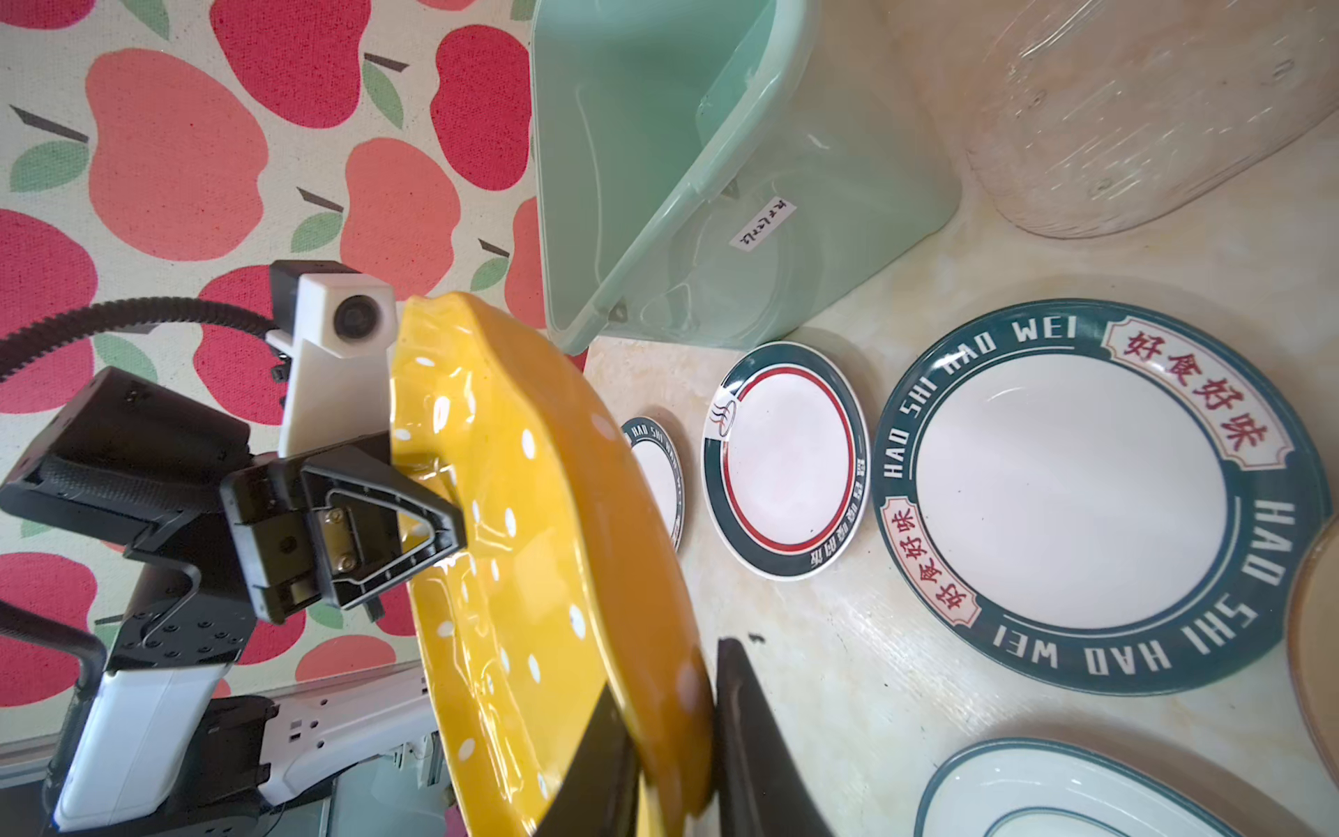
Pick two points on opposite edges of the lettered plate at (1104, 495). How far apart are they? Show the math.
Real size ≈ 17.5 cm
Edges: (1022, 673), (1165, 316)
Size in the image = sqrt((1165 - 1022)^2 + (673 - 316)^2) = 385 px
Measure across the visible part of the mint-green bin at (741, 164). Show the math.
Real size ≈ 31.0 cm
Edges: (538, 177), (948, 164)
Size in the image = sqrt((948 - 538)^2 + (177 - 164)^2) = 410 px
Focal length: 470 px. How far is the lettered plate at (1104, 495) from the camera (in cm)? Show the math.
Distance from the camera = focal length * real size / size in the image = 470 * 17.5 / 385 = 21.4 cm
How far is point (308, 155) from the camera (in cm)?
54.3
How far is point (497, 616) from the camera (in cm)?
17.5
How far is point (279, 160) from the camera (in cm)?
53.1
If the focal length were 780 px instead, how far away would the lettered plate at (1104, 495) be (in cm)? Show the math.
Distance from the camera = focal length * real size / size in the image = 780 * 17.5 / 385 = 35.5 cm
